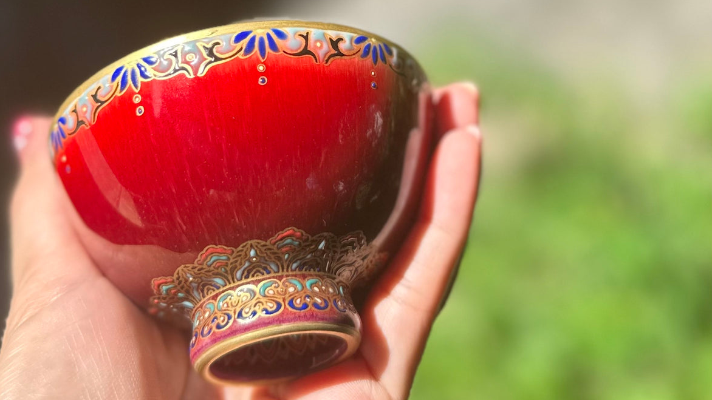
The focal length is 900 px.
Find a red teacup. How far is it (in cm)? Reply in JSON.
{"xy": [250, 183], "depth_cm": 21.3}
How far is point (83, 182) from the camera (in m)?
0.227
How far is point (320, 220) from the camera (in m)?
0.221
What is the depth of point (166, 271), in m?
0.229
